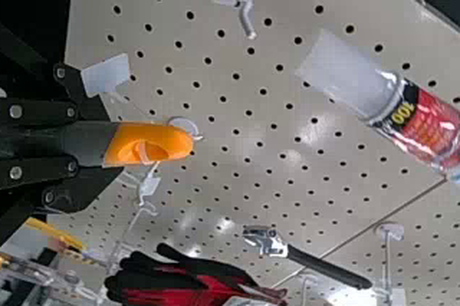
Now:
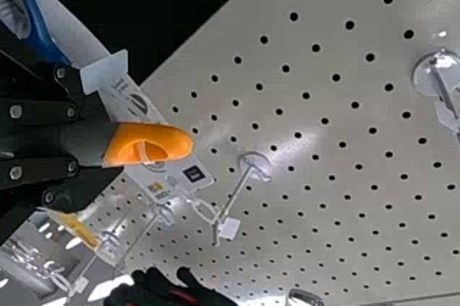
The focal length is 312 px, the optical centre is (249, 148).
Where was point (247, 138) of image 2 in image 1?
[162, 106]
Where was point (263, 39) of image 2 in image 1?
[119, 9]
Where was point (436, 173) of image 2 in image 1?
hidden
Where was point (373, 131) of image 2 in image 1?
[253, 51]
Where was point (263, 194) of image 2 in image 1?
[207, 154]
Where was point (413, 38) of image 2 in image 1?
out of view
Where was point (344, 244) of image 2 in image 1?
[302, 175]
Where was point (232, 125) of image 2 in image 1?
[143, 100]
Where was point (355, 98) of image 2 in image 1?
[217, 26]
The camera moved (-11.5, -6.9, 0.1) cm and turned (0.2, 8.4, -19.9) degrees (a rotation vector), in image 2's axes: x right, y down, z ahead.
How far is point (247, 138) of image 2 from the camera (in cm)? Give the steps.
Same point in image 1: (162, 106)
Lens distortion: small
With the camera's turn undone = (162, 106) rotated by (-0.2, -8.4, 19.9) degrees = (132, 68)
Disparity in x = 132 - 247 = -115 px
Pixels from centre = 132 - 249 = -117 px
Depth = (focal length * move right - pixels from centre * move ahead) / disparity = (312 * (-11.5) - (-117) * 0.1) / (-115) = (-3588 - (-11.7)) / (-115) = -3576.3 / (-115) = 31.1 cm
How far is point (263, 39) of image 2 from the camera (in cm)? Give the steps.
Same point in image 1: (119, 9)
Lens distortion: small
With the camera's turn undone = (119, 9) rotated by (-0.2, -8.4, 19.9) degrees = (123, -45)
Disparity in x = 123 - 263 = -140 px
Pixels from centre = 123 - 249 = -126 px
Depth = (focal length * move right - pixels from centre * move ahead) / disparity = (312 * (-11.5) - (-126) * 0.1) / (-140) = (-3588 - (-12.6)) / (-140) = -3575.4 / (-140) = 25.5 cm
